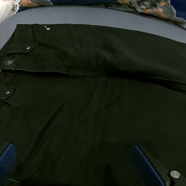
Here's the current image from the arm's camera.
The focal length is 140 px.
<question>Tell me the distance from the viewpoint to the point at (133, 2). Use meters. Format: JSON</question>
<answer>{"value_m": 0.424}</answer>
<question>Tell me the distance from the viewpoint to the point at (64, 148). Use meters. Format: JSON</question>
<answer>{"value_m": 0.150}</answer>
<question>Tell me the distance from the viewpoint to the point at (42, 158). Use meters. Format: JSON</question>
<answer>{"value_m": 0.140}</answer>
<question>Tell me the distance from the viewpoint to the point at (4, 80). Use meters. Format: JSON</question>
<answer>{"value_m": 0.205}</answer>
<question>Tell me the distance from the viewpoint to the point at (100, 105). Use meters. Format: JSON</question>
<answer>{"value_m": 0.188}</answer>
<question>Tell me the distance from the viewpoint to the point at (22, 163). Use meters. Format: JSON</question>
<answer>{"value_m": 0.131}</answer>
